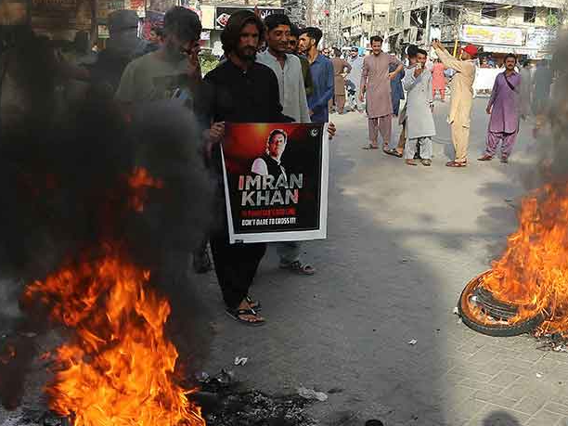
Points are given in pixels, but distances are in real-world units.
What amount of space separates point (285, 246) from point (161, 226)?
3041mm

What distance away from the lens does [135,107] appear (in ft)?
9.41

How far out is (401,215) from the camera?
8175 millimetres

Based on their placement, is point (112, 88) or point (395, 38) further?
point (395, 38)

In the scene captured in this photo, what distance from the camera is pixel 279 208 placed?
16.4 feet

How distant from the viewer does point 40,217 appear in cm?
259

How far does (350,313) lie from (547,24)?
3.80 metres

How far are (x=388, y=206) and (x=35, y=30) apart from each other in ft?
21.8

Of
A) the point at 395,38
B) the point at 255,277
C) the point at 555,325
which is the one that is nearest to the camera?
the point at 555,325

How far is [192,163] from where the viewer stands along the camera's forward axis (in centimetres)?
322

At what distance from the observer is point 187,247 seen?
10.8ft

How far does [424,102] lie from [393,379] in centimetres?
785

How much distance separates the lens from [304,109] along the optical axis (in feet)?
19.2

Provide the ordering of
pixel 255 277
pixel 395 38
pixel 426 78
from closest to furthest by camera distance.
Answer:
pixel 255 277
pixel 426 78
pixel 395 38

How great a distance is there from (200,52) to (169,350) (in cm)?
340

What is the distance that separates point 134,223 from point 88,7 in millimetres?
882

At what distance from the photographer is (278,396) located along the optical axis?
369 cm

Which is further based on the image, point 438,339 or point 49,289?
point 438,339

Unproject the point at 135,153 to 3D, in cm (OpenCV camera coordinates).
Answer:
(-62, -25, 275)

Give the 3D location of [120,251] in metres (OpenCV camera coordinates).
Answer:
(-0.68, 0.16, 2.76)

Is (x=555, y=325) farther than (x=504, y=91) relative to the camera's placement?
No

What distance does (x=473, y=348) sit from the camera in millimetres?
4409

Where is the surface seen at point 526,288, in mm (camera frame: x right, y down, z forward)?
(1644, 509, 4539)
